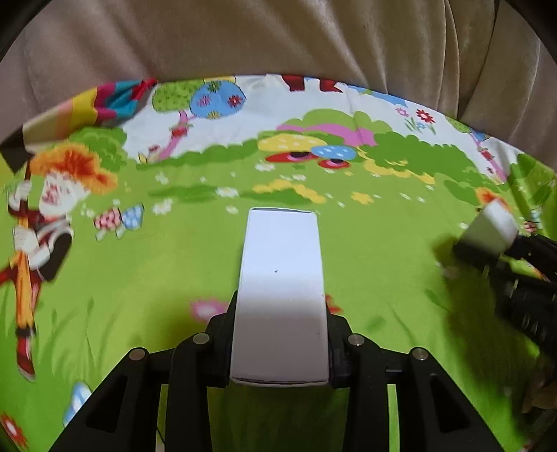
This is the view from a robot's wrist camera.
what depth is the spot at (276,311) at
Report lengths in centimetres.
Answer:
The spot at (276,311) sits about 8.2 centimetres away.
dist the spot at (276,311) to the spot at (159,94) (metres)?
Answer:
~0.428 metres
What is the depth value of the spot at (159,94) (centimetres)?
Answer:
About 31.4 centimetres.
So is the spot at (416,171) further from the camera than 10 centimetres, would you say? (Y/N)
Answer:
Y
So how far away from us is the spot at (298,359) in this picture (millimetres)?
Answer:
69 millimetres from the camera.
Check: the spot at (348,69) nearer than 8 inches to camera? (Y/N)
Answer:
N
